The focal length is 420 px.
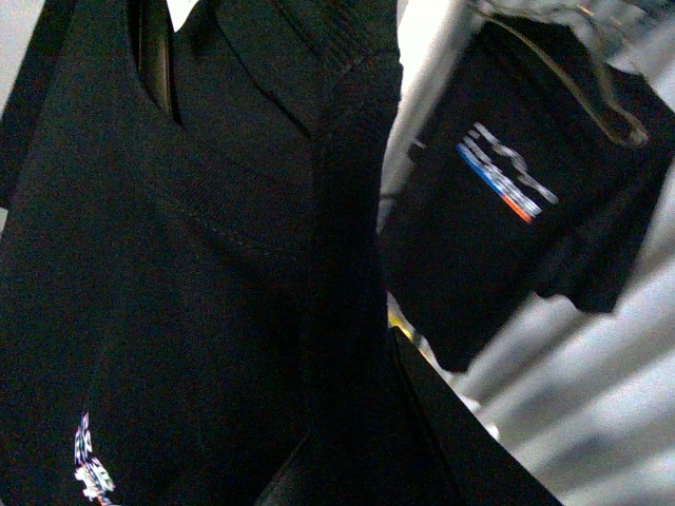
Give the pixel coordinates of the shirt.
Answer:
[211, 265]

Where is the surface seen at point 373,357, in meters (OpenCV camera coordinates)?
(0.007, 0.019, 0.082)

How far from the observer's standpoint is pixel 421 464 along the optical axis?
0.234 ft

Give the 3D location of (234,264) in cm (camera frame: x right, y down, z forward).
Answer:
(-2.4, 0.1, 9.8)

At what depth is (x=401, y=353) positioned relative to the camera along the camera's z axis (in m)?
0.084

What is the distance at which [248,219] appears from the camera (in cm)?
9.9

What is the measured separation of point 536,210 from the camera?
79.7cm

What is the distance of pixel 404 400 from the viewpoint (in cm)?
7.9

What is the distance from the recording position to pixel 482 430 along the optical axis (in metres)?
0.068

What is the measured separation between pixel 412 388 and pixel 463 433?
12 mm

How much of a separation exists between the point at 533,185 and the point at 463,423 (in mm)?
817

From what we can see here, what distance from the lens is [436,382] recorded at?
0.263 ft

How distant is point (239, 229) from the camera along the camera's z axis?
0.325ft
